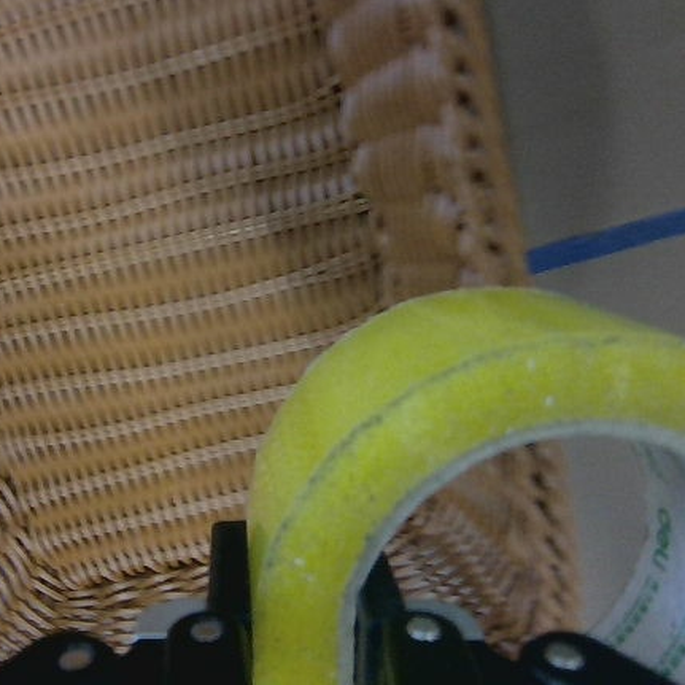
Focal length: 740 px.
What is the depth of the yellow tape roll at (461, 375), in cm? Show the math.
Actual span ≈ 7.6 cm
Edges: (250, 556), (676, 338)
Apparent span = √((676 - 250)² + (556 - 338)²) = 479 px
Depth = focal length × actual span / apparent span = 740 × 7.6 / 479 = 11.7 cm
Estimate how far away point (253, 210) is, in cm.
26.9
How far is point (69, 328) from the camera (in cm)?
28.7
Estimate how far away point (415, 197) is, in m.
0.238
